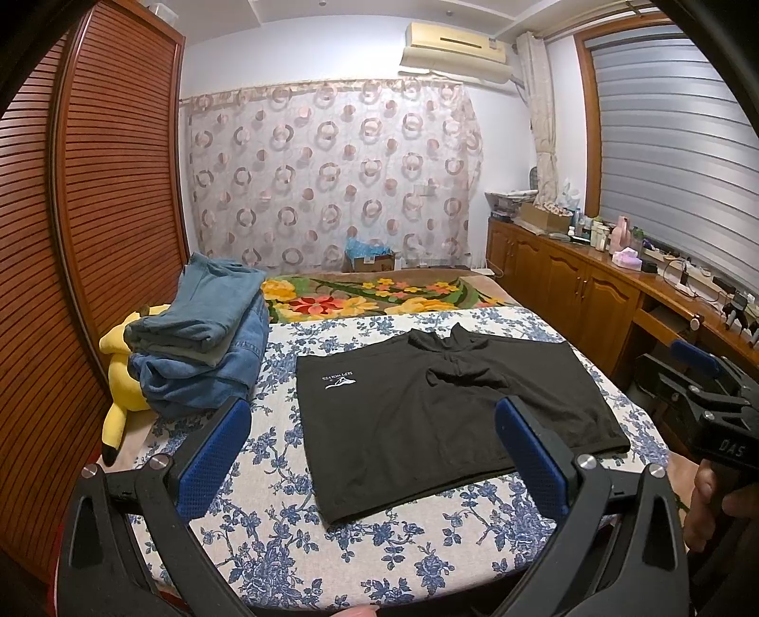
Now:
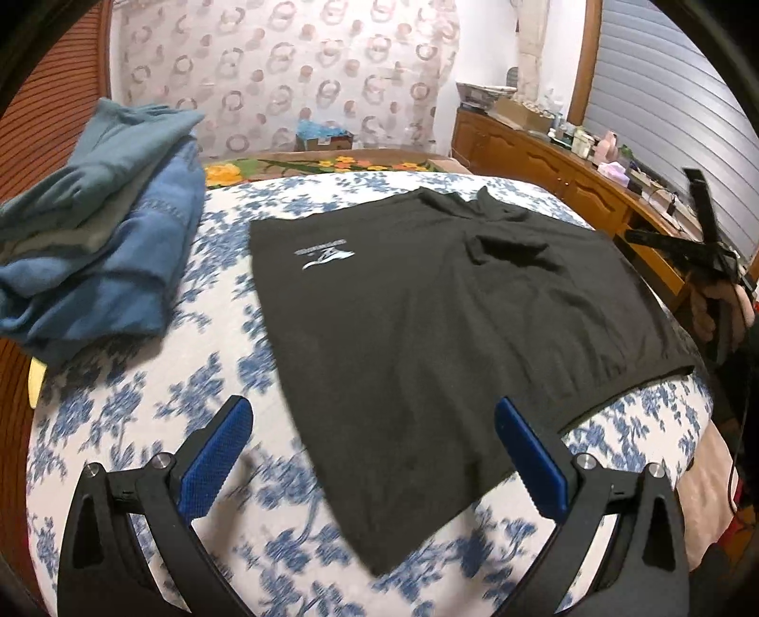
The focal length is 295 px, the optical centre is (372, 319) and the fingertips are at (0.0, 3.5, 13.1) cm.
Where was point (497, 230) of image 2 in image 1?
[449, 363]
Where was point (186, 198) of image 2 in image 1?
[260, 340]
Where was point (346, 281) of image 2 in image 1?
[347, 397]
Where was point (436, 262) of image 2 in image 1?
[404, 385]
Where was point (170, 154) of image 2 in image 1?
[249, 309]
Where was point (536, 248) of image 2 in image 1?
[474, 374]
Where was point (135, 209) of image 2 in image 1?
[233, 345]
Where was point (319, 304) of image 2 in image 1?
[330, 408]
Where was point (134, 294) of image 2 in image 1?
[232, 391]
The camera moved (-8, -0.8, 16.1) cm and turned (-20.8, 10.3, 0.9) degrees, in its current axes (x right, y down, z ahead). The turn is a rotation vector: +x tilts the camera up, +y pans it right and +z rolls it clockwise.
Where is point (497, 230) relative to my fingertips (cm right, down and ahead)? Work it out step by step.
In image 1: (449, 363)
Lens distortion: too large to triangulate
Estimated depth ≈ 26.5 cm
Right of the camera ≈ 12.4 cm
Down from the camera ≈ -8.9 cm
From the fingertips = (right, down, depth) − fingertips = (12.4, -8.9, 26.5) − (0.0, 3.5, 13.1) = (12.4, -12.4, 13.4) cm
Between the fingers? no
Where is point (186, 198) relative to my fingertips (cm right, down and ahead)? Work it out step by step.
In image 1: (260, 340)
Lens distortion: too large to triangulate
Estimated depth ≈ 18.6 cm
Right of the camera ≈ -14.8 cm
Down from the camera ≈ -9.6 cm
From the fingertips = (right, down, depth) − fingertips = (-14.8, -9.6, 18.6) − (0.0, 3.5, 13.1) = (-14.8, -13.1, 5.5) cm
Between the fingers? no
